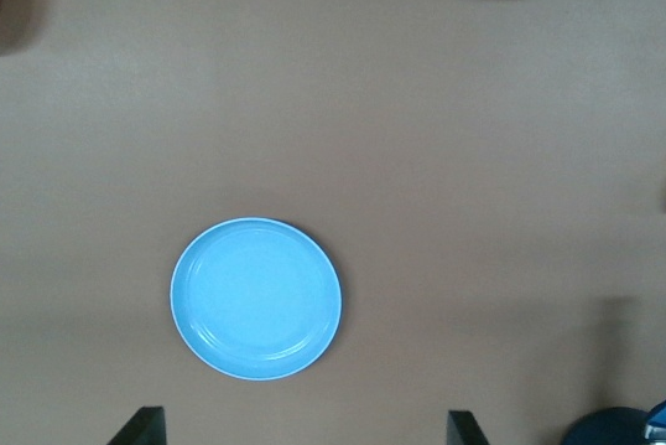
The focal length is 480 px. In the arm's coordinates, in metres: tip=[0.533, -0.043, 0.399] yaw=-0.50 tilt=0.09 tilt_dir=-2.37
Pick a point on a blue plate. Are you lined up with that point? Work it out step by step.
Blue plate: pixel (255, 285)
Going straight down, the gripper lands at: (338, 229)
Error right in the image ≈ -0.098 m
Error up in the image ≈ -0.066 m
Image right, in the arm's axes = (cos(yaw), sin(yaw)) = (cos(-0.50), sin(-0.50)) = (0.878, -0.479)
Image up, in the arm's axes = (-sin(yaw), cos(yaw)) = (0.479, 0.878)
Move = error right × image right + error up × image up = -0.098 × (0.878, -0.479) + (-0.066) × (0.479, 0.878) = (-0.118, -0.011) m
Goal = tip + move = (0.533, -0.043) + (-0.118, -0.011) = (0.415, -0.054) m
Length of the move = √((-0.118)² + (-0.011)²) = 0.119 m
Lined up (within 0.02 m)? 0.119 ≥ 0.02, so no
